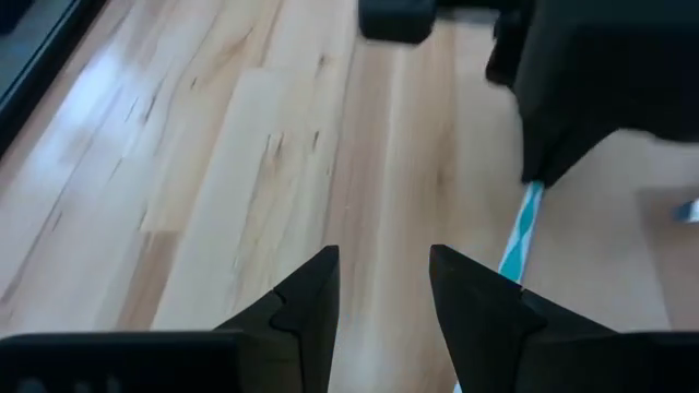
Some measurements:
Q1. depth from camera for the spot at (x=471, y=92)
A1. It's 23.3 centimetres away.

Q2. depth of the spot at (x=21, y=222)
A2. Close to 28.0 centimetres.

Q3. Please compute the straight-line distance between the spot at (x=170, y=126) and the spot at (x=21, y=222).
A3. Straight line: 14.0 centimetres.

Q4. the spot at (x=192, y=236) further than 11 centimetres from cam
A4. yes

